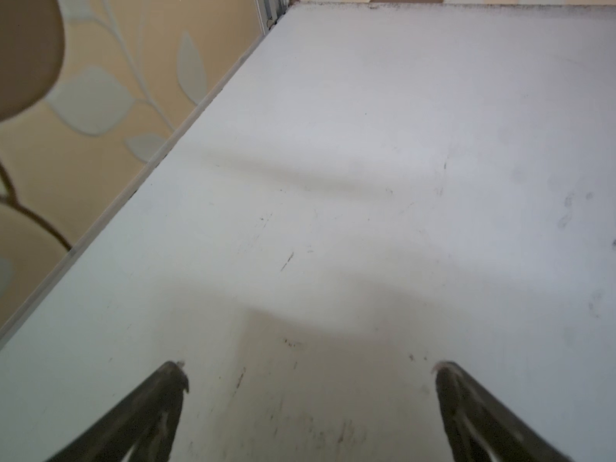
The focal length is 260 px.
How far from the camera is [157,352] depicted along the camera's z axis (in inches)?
5.67

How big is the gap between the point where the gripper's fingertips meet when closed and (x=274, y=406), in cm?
4.3

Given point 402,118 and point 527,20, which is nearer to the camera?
point 402,118

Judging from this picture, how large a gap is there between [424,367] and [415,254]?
0.057 m

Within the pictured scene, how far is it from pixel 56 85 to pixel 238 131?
0.470ft

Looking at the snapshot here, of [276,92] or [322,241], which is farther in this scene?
[276,92]

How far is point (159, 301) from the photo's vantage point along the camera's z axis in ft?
0.523

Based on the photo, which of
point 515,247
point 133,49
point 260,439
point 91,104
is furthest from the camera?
point 133,49

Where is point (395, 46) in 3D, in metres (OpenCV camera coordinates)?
(0.091, -0.179, 0.267)

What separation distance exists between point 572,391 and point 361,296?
0.097 meters

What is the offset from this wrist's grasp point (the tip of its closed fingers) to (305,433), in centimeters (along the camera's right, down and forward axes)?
(-0.1, 3.5, 2.2)

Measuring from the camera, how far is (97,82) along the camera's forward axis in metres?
0.233

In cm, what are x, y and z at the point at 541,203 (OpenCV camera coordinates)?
(14.3, -1.5, 15.6)

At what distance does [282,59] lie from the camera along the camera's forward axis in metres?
0.285

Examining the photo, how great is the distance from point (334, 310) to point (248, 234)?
0.075 m

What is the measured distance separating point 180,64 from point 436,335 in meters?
0.359

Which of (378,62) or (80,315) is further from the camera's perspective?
(378,62)

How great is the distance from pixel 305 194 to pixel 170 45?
247 millimetres

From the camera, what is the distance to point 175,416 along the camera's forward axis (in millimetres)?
90

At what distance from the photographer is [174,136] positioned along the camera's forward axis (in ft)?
1.045

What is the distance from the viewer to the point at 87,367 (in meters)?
0.145

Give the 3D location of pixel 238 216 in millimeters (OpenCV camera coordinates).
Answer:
(-49, -9, 183)

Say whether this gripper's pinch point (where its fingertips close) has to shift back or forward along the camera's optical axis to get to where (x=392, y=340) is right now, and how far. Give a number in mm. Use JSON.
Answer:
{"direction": "forward", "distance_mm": 36}

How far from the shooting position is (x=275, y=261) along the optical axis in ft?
0.531

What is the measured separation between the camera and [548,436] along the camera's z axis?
4.11 inches

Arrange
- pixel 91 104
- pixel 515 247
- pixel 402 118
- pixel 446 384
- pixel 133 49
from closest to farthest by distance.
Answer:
pixel 446 384, pixel 515 247, pixel 402 118, pixel 91 104, pixel 133 49

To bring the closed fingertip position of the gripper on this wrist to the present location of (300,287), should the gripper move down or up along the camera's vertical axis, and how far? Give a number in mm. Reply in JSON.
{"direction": "up", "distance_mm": 20}
